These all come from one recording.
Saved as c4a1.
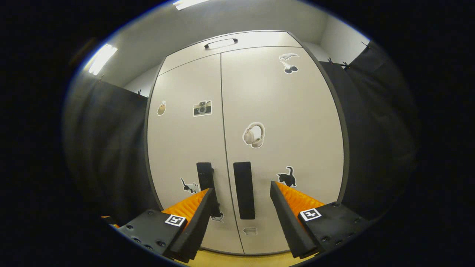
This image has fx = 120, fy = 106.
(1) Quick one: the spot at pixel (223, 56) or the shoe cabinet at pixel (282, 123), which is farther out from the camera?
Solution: the spot at pixel (223, 56)
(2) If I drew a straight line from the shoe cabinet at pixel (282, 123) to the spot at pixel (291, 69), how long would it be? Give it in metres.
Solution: approx. 0.162m
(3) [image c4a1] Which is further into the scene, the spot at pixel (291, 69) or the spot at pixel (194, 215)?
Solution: the spot at pixel (291, 69)
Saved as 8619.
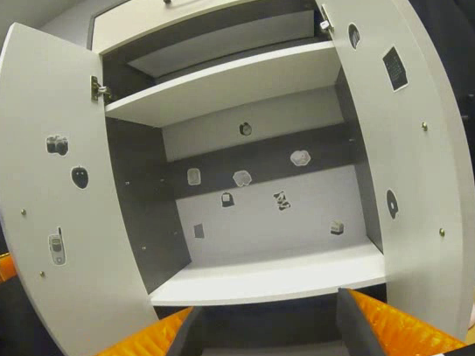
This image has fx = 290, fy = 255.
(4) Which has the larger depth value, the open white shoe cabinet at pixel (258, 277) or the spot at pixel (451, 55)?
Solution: the spot at pixel (451, 55)
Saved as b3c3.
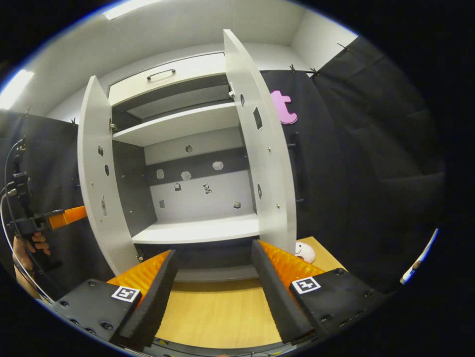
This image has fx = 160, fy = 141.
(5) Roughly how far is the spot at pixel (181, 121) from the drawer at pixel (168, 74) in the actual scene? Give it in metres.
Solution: approx. 0.220m
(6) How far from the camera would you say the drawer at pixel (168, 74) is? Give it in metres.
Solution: approx. 0.409m
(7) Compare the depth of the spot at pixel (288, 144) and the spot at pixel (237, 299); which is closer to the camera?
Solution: the spot at pixel (237, 299)
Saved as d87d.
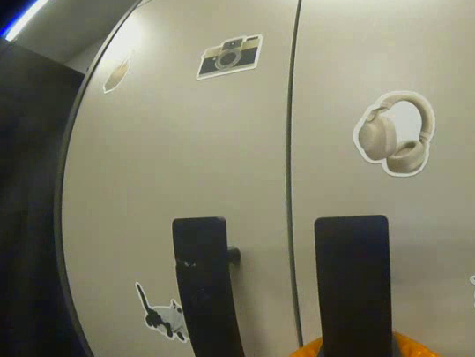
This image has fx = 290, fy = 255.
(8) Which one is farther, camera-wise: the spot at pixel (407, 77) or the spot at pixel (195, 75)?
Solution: the spot at pixel (195, 75)
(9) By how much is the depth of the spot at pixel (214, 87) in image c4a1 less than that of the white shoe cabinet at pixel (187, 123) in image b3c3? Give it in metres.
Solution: 0.274m
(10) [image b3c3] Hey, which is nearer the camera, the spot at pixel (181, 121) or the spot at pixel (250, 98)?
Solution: the spot at pixel (250, 98)
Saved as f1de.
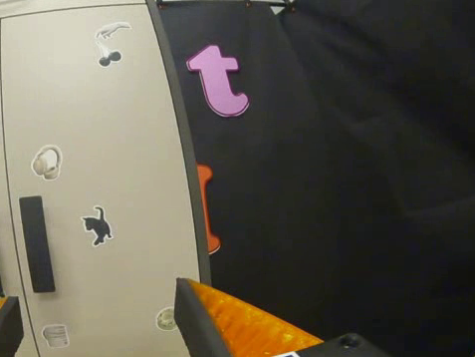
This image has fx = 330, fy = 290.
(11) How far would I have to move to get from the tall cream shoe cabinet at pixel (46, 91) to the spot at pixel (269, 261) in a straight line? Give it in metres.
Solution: approx. 0.882m
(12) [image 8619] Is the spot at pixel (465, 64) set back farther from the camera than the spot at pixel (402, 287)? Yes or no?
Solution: yes
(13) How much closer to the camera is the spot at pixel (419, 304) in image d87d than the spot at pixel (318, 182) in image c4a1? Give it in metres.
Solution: 0.084m
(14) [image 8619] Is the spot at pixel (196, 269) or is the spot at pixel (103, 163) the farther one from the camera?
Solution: the spot at pixel (196, 269)
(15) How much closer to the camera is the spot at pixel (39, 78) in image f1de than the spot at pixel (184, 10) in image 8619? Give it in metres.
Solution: 0.066m
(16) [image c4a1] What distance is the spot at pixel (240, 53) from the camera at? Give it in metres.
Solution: approx. 0.265m
